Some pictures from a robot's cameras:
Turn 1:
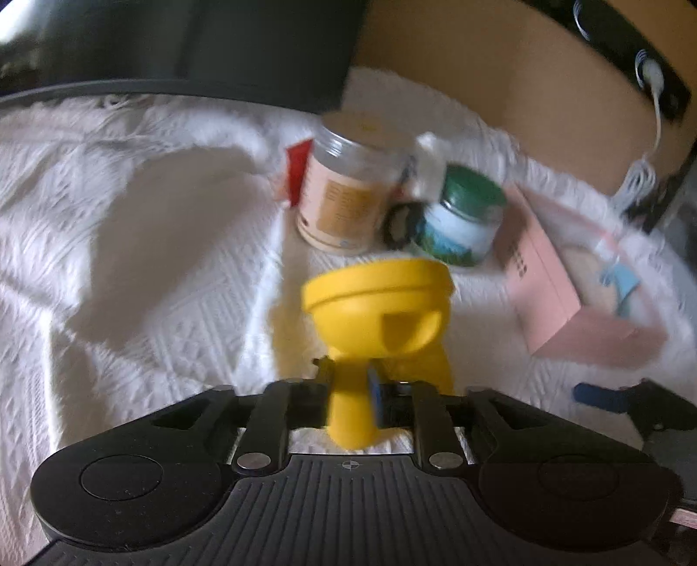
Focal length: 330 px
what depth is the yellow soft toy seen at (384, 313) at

The depth is 139 mm.

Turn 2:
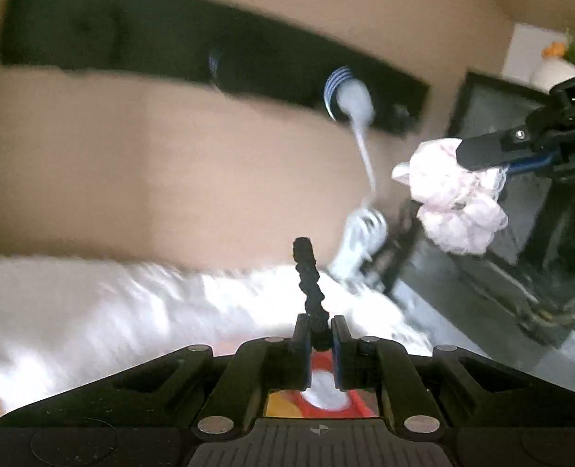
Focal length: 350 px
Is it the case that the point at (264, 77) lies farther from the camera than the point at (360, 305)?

nope

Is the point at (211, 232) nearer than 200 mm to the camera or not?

nope

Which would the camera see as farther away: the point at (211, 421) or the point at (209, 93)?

The point at (209, 93), I'd say.

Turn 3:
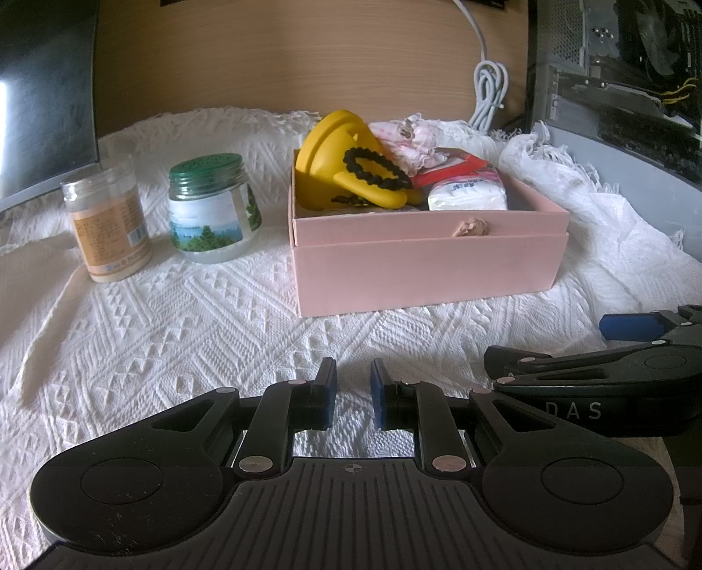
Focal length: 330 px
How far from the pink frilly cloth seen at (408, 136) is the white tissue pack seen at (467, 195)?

About 75 mm.

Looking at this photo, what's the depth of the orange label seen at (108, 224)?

Maybe 211 mm.

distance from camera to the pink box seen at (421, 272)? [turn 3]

The camera is 202 mm from the pink box seen at (421, 272).

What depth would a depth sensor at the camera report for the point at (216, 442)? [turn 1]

About 65 mm.

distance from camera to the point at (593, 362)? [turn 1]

257 mm from the camera.

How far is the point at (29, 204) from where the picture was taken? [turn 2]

The point at (29, 204) sits about 277 mm away.

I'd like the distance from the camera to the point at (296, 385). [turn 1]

About 97 mm from the camera.

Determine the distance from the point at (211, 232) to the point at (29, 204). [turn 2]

It's about 209 mm.

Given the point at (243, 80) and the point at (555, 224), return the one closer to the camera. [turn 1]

The nearer one is the point at (243, 80).

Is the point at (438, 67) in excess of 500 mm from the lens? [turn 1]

nope

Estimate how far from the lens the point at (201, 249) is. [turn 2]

The camera is 401 mm from the point at (201, 249).

